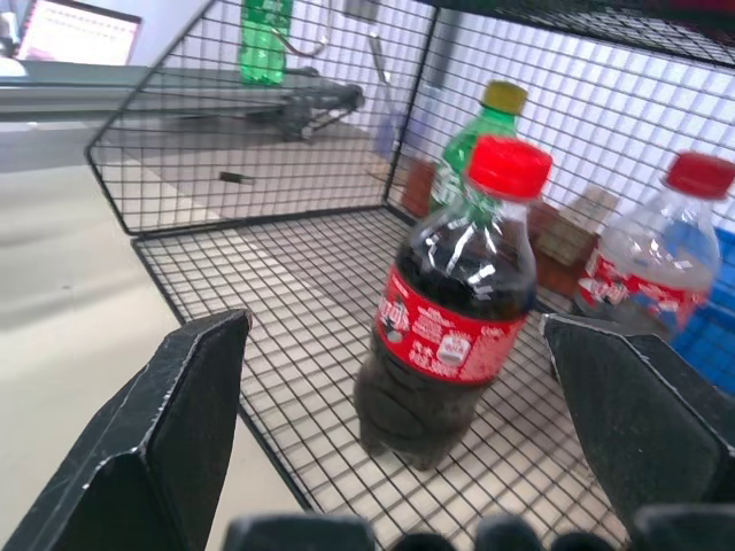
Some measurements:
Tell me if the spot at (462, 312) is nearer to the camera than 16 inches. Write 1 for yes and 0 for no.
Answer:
1
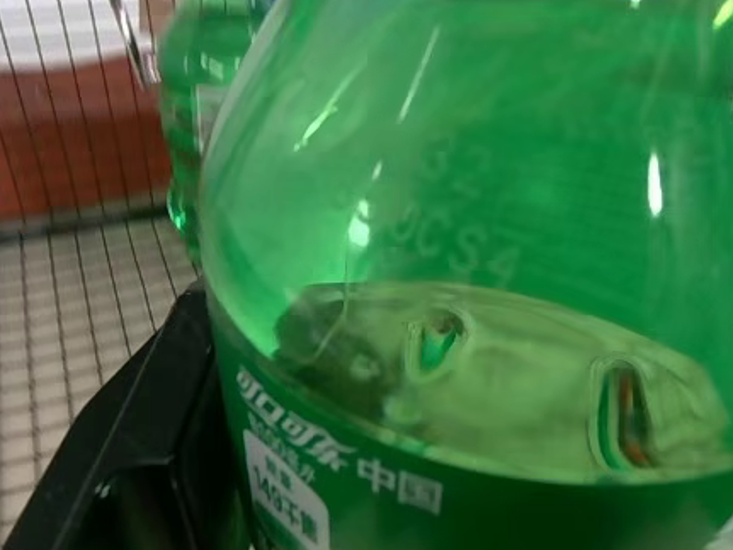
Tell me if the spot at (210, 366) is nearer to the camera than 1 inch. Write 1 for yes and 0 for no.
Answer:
0
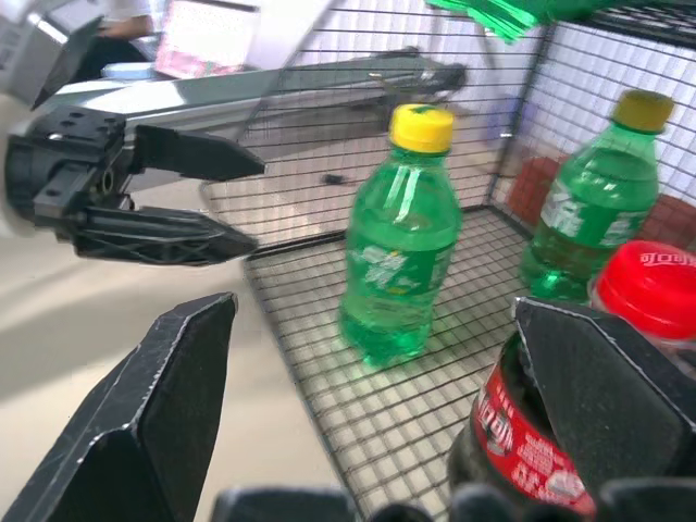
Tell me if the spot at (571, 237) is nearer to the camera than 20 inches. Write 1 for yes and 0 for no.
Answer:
1
